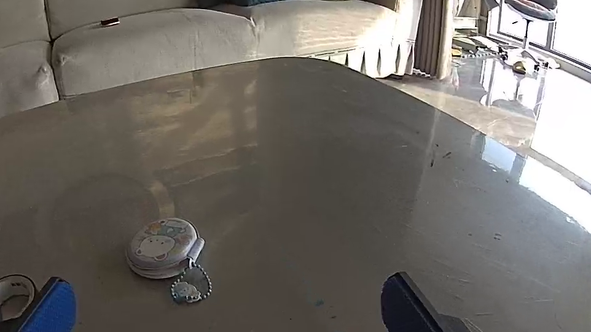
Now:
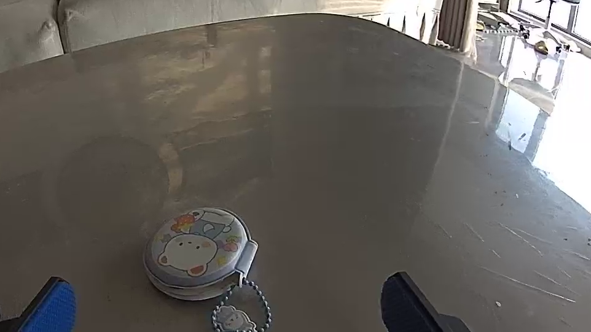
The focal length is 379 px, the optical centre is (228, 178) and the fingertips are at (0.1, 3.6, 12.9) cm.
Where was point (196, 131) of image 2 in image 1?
[185, 167]
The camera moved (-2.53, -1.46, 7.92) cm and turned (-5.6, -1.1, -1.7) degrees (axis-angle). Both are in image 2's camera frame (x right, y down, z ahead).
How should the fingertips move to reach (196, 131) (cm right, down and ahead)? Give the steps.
In image 1: (185, 167)
Lens distortion: small
Corrected for the turn = (185, 167) rotated by (5.6, 1.1, 1.7) degrees = (193, 129)
Shift in x = 193 - 196 = -3 px, too small to triangulate
Depth by eye ≈ 31.5 cm
Right of the camera = (x - centre x) * depth / focal length = (196 - 228) * 31.5 / 379 = -2.7 cm
Down from the camera = (y - centre y) * depth / focal length = (131 - 178) * 31.5 / 379 = -3.9 cm
From the fingertips = (right, down, depth) - fingertips = (-2.7, -3.9, 31.5) - (0.1, 3.6, 12.9) = (-2.8, -7.5, 18.6) cm
Would the fingertips close on that exact spot? no
